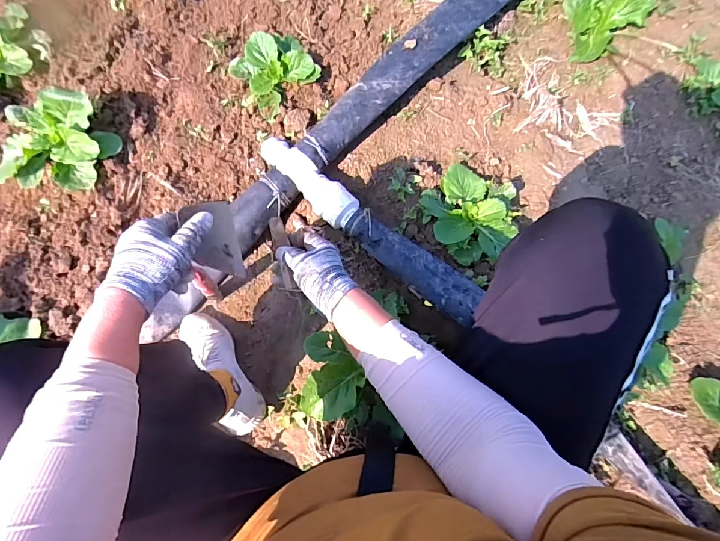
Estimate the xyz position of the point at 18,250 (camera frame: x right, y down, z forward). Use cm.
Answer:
(-73.4, -4.5, 83.8)

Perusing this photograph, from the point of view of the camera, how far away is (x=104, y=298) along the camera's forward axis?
0.35 m

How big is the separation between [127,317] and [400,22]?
3.464ft

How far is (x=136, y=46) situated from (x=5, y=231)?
54.4 cm

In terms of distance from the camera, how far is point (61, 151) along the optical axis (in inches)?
34.18

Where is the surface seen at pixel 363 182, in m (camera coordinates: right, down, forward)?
(0.008, -0.196, 0.863)

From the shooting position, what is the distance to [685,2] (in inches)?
47.95

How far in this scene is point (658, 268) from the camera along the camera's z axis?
1.275 ft

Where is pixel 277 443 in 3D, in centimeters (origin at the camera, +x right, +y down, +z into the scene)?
(-15.2, 31.7, 73.3)

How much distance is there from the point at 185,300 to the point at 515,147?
0.80 meters

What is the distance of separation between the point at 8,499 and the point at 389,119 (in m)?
0.88

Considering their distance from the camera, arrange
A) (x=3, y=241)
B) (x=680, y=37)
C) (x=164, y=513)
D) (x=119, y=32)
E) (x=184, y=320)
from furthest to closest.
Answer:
(x=680, y=37) > (x=119, y=32) > (x=3, y=241) > (x=184, y=320) > (x=164, y=513)

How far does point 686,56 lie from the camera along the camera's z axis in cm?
109.2

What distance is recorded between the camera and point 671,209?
89.9 cm

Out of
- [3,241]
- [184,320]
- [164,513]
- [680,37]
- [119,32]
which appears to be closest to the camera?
[164,513]

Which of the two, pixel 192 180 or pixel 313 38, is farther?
pixel 313 38

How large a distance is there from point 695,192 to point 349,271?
2.776 feet

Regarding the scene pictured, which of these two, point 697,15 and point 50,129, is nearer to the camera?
point 50,129

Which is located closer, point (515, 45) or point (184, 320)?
point (184, 320)

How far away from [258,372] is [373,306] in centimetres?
40.8

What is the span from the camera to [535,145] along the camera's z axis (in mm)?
905

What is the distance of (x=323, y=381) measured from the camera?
0.72 metres

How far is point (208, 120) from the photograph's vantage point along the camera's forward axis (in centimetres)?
94.2
